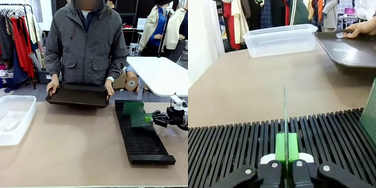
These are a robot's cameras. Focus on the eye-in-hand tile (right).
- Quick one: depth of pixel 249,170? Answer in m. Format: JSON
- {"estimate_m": 0.110}
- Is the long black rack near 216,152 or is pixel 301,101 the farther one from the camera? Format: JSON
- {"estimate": "pixel 301,101"}
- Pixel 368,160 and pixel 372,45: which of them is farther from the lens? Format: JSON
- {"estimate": "pixel 372,45"}
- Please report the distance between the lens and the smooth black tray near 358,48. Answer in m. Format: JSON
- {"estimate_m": 0.519}
